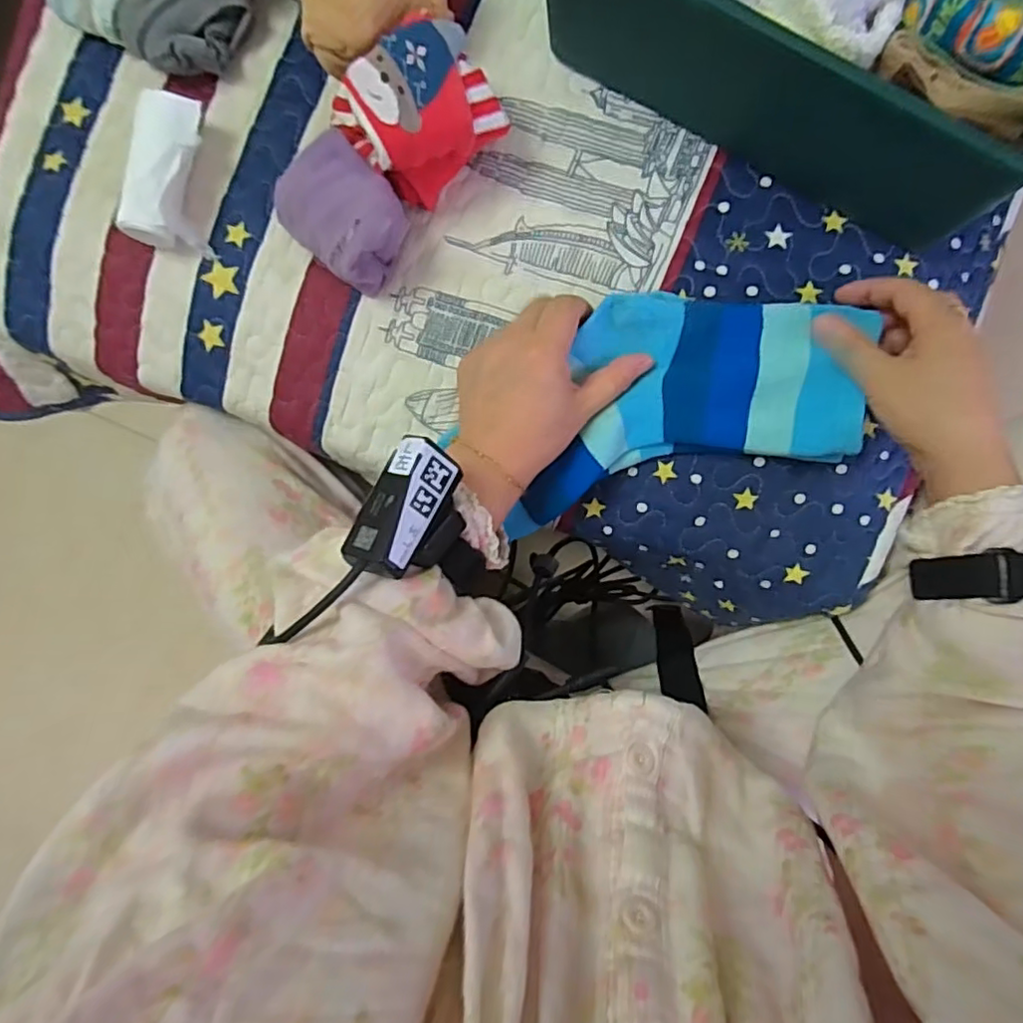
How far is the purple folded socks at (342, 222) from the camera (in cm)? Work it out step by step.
Edges: (291, 161), (395, 264)
True span ≈ 9.2 cm
Apparent span = √((395 - 291)² + (264 - 161)²) = 146 px
Focal length ≈ 620 px
Depth = focal length · true span / apparent span = 620 · 9.2 / 146 = 39.1 cm
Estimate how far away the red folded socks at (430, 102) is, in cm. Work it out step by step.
Edges: (359, 56), (463, 170)
True span ≈ 9.5 cm
Apparent span = √((463 - 359)² + (170 - 56)²) = 154 px
Depth = focal length · true span / apparent span = 620 · 9.5 / 154 = 38.2 cm
